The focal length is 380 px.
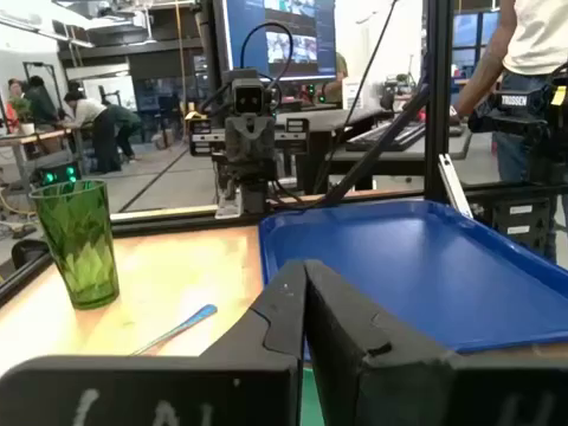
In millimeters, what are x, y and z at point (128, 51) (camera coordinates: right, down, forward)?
(-1973, -2046, 4758)

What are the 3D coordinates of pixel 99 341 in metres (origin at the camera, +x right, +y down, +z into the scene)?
(-0.209, 0.146, 0.422)

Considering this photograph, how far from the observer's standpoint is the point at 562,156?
2.376 ft

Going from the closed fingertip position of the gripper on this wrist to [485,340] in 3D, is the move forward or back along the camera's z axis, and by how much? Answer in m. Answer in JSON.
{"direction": "forward", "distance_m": 0.245}

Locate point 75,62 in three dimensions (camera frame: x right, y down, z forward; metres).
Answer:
(-2.672, -1.930, 4.762)

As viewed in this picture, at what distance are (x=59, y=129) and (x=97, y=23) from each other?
5.852 ft

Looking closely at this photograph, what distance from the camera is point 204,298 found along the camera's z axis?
1.644 ft

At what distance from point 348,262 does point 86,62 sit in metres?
5.36

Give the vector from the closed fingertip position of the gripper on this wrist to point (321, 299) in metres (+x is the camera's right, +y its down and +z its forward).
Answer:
(0.003, -0.001, -0.026)

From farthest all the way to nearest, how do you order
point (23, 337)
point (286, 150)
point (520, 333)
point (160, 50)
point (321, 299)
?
point (160, 50) → point (286, 150) → point (23, 337) → point (520, 333) → point (321, 299)

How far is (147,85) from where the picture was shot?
16.035ft

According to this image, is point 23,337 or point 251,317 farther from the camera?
point 23,337

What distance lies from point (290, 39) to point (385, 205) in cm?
54.2

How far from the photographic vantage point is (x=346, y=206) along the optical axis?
2.521ft

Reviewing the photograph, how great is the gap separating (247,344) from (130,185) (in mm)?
4370

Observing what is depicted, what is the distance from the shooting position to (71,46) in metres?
4.71

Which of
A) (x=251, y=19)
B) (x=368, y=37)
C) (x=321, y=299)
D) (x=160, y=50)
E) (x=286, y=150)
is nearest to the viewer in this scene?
(x=321, y=299)

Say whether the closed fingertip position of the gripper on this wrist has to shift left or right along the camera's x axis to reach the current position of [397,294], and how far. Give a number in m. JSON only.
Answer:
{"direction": "right", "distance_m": 0.133}

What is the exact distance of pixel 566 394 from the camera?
0.118 ft

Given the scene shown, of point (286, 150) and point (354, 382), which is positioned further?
point (286, 150)

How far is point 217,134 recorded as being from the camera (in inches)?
23.63

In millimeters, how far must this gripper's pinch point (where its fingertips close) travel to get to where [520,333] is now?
370

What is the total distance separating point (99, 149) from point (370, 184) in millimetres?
4516

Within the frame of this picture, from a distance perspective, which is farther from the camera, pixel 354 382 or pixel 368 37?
pixel 368 37

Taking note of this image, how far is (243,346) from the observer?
6.1 centimetres

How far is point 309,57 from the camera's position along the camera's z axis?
3.836 ft

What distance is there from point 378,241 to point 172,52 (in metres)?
4.94
